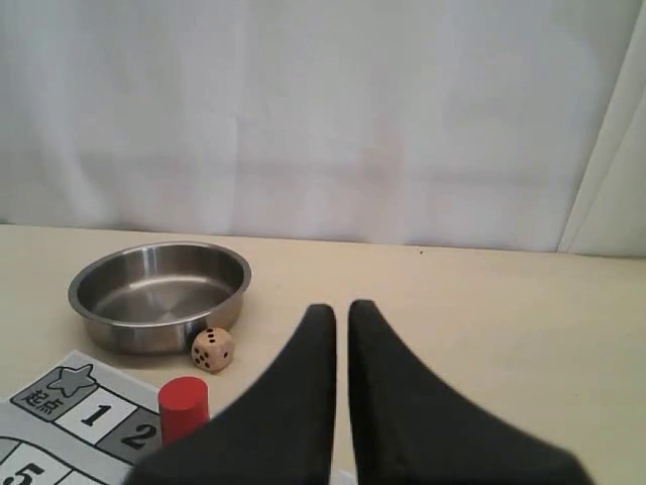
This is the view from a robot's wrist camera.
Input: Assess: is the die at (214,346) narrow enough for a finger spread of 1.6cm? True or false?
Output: False.
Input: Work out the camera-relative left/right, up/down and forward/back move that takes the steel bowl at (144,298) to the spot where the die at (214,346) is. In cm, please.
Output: right: 10.3, down: 2.4, back: 11.8
